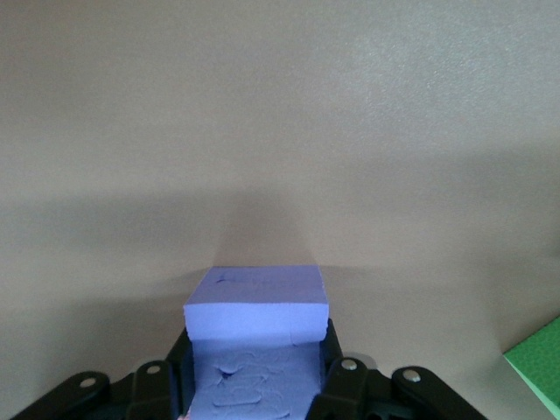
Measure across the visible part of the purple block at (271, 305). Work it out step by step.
Actual size ≈ 5.5 cm
Edge pixels: (185, 305), (327, 305)
Size in pixels = 327 − 185 = 142 px
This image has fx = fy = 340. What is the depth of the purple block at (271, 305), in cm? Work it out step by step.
Depth = focal length × actual size ÷ size in pixels = 340 × 5.5 ÷ 142 = 13.2 cm
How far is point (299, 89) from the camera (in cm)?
16.8
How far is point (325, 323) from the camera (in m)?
0.132
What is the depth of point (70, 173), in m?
0.178
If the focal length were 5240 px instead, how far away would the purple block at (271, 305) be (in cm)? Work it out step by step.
Depth = focal length × actual size ÷ size in pixels = 5240 × 5.5 ÷ 142 = 203.0 cm
